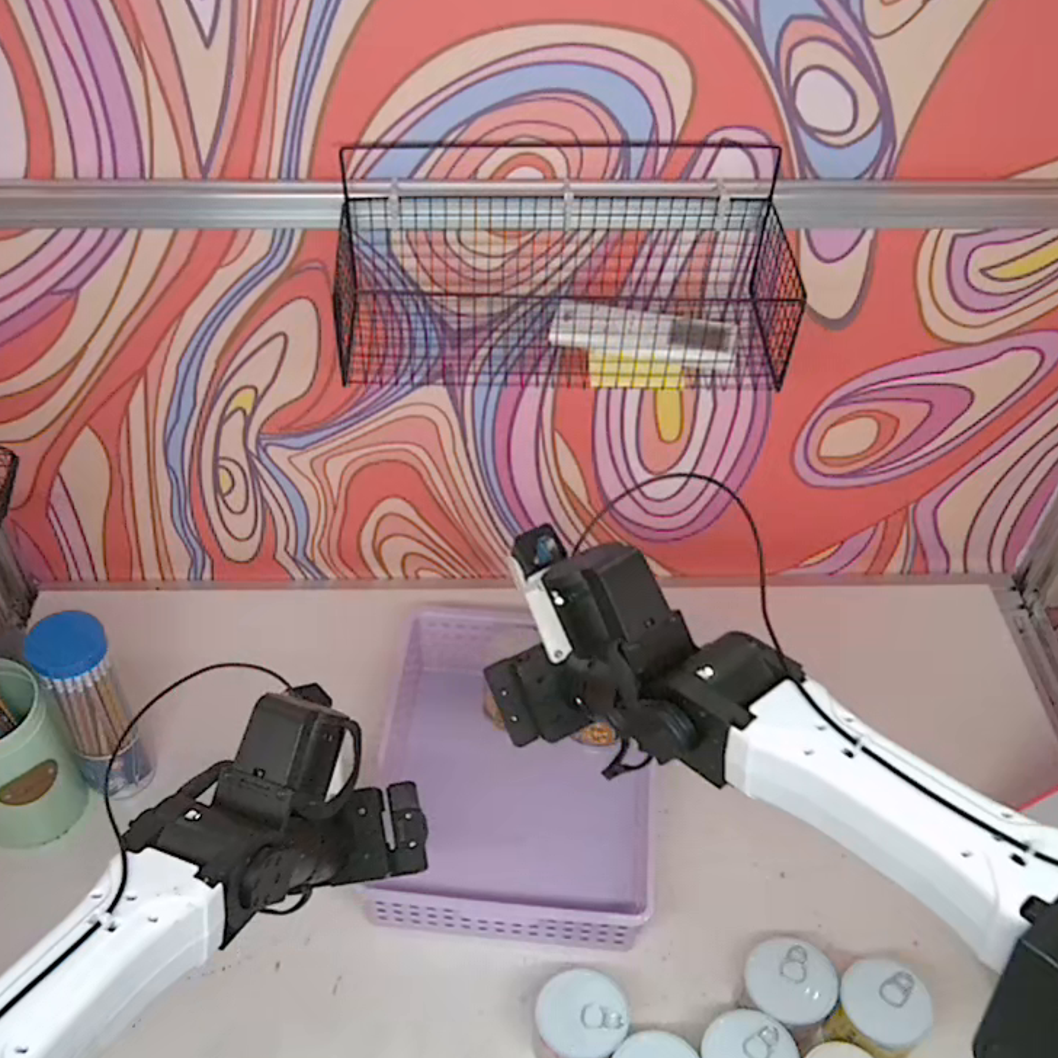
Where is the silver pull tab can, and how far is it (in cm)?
(794, 981), 87.2 cm
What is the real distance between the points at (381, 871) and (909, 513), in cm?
78.6
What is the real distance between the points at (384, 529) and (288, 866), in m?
0.636
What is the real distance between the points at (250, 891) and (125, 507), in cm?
71.4
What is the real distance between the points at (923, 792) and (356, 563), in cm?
82.6
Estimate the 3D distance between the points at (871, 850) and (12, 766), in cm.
72.3
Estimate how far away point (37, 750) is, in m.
0.929
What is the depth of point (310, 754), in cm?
66.9
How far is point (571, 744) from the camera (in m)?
1.079
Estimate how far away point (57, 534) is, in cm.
120.8
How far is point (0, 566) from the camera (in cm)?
119.9
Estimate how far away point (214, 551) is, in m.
1.232
